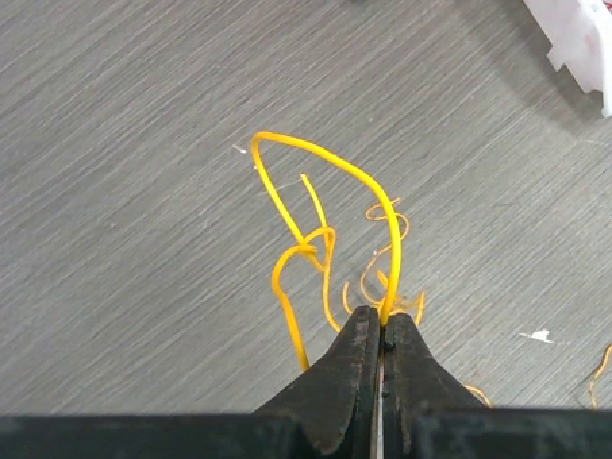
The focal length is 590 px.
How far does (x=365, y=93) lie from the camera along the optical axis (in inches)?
16.54

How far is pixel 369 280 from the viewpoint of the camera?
1.306 ft

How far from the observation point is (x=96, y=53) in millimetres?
444

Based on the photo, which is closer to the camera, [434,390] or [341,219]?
[434,390]

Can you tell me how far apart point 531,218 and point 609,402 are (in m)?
0.14

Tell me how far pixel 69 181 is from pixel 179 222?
0.268 feet

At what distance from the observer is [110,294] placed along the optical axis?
1.360 feet

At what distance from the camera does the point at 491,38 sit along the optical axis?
41.8cm

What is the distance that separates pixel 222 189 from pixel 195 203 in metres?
0.02

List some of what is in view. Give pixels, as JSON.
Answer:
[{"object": "thin yellow cable", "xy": [396, 230]}]

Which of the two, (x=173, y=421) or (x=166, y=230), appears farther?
(x=166, y=230)

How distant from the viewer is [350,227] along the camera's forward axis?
40.5 cm

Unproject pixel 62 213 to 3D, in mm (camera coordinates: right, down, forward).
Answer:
(-165, -10, 427)

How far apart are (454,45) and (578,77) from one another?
0.09 metres

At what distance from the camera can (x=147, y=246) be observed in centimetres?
41.7

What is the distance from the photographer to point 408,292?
0.40 meters

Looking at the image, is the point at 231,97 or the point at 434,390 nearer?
the point at 434,390

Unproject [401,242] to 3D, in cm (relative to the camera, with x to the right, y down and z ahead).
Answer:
(6.7, 0.9, 40.0)
